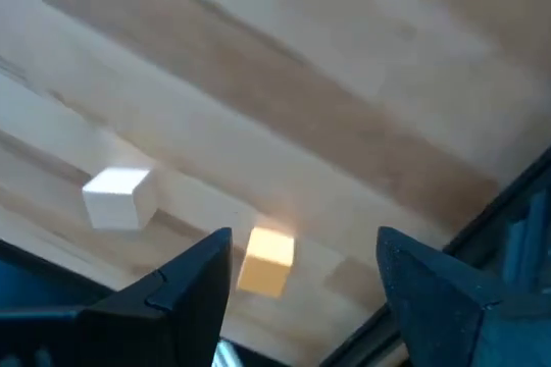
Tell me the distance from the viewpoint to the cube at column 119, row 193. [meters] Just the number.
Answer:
0.186
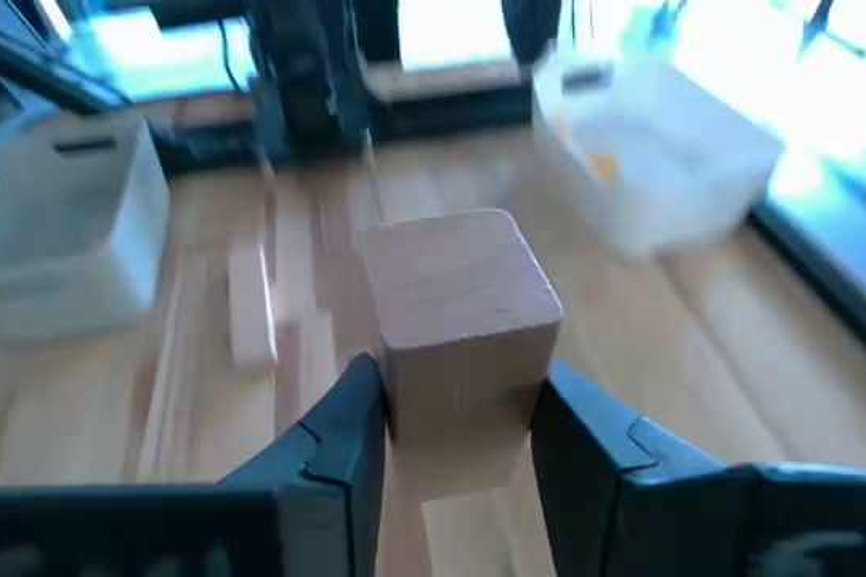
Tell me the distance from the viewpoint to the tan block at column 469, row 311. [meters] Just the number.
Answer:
0.083
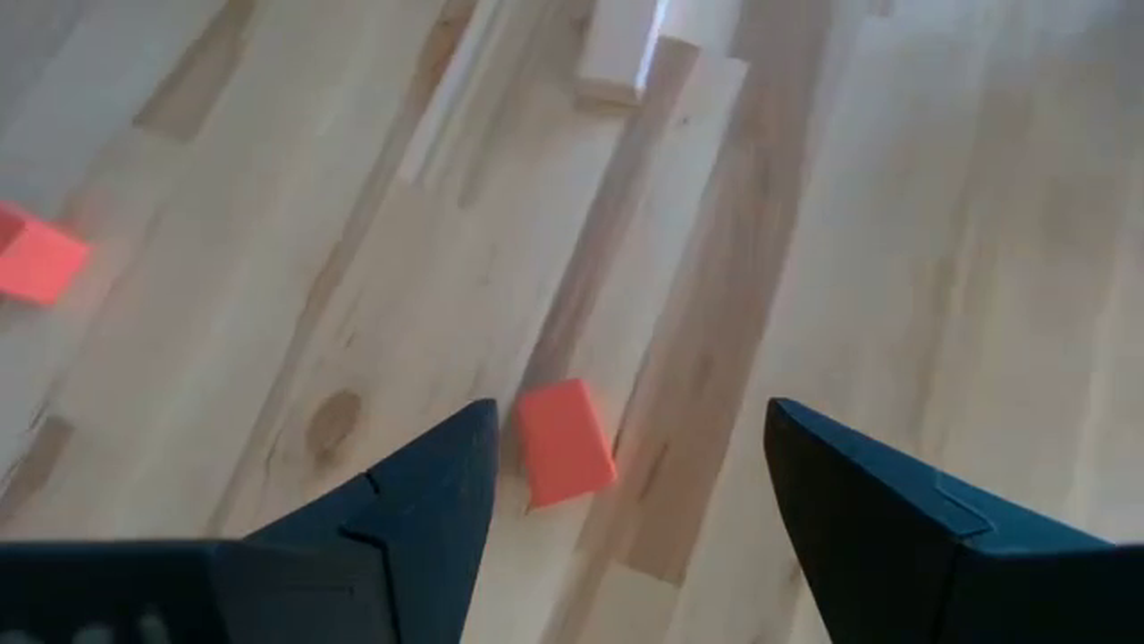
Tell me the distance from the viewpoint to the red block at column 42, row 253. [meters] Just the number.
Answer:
0.229
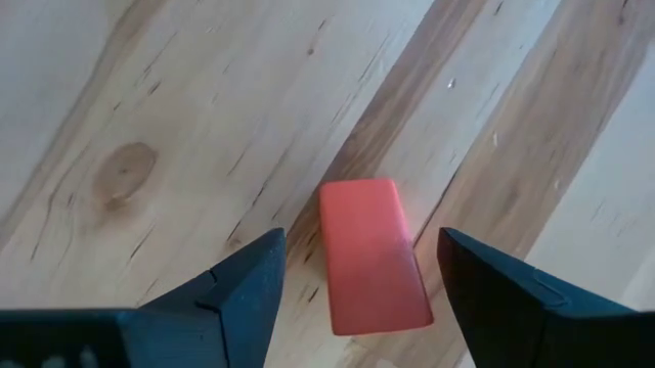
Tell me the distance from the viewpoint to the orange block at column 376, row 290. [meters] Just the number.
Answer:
0.098
